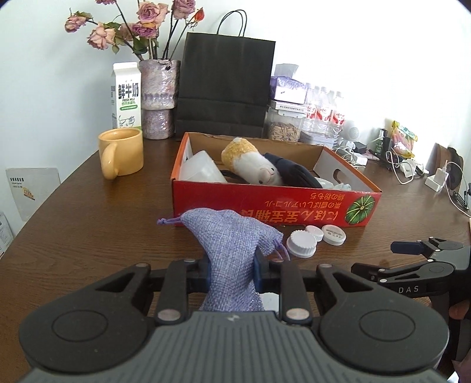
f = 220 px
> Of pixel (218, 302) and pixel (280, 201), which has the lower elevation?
Pixel (280, 201)
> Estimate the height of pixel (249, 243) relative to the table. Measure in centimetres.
Approximately 10.6 centimeters
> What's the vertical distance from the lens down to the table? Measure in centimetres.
Approximately 19.3 centimeters
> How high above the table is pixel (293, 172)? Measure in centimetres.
Approximately 7.5 centimeters
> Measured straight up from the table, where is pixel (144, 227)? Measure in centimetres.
Approximately 0.0 centimeters
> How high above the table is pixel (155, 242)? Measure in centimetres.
Approximately 0.0 centimeters
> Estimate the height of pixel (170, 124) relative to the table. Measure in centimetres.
Approximately 4.3 centimeters
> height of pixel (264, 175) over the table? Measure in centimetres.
Approximately 6.0 centimeters
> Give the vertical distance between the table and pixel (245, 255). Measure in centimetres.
Approximately 10.3 centimeters
